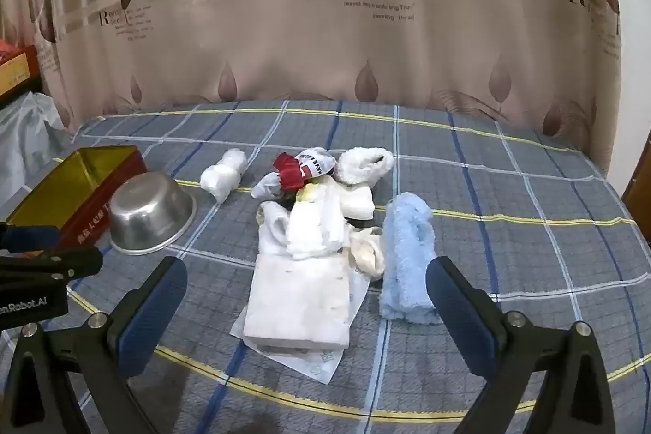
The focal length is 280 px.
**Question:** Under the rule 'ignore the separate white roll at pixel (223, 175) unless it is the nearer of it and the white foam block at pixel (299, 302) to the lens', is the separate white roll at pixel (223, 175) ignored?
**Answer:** yes

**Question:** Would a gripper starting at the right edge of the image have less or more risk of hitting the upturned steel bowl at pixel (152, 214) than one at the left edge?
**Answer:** less

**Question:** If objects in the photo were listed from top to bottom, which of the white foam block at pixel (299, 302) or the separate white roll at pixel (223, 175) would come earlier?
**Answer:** the separate white roll

